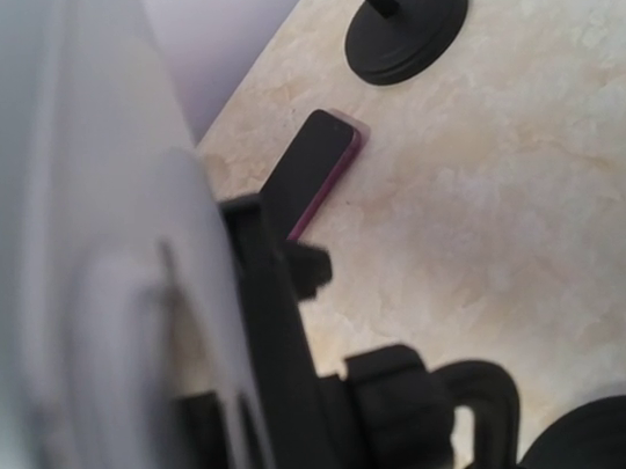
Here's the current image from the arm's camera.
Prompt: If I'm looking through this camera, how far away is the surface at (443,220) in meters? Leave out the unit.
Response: 0.365

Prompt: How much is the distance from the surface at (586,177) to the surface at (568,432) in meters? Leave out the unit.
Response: 0.137

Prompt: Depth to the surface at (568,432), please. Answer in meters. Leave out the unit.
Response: 0.256

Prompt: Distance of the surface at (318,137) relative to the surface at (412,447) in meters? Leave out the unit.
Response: 0.393

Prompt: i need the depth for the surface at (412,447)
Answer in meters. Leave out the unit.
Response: 0.093

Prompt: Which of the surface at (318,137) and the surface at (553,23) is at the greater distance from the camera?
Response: surface at (318,137)

